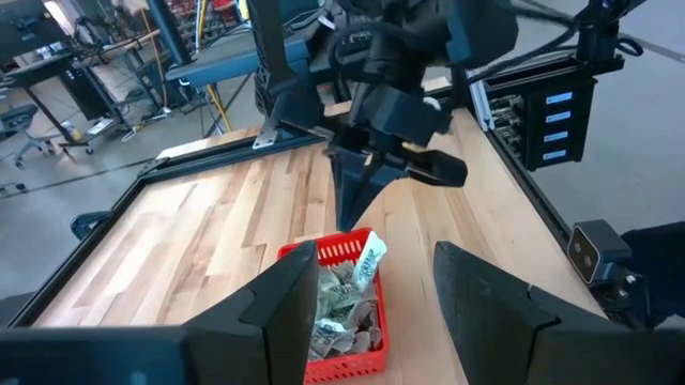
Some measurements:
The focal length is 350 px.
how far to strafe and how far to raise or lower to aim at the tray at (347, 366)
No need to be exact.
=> 9 mm left, 175 mm down
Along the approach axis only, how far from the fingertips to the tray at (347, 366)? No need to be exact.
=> 125 mm
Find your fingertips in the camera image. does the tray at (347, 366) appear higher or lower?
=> lower
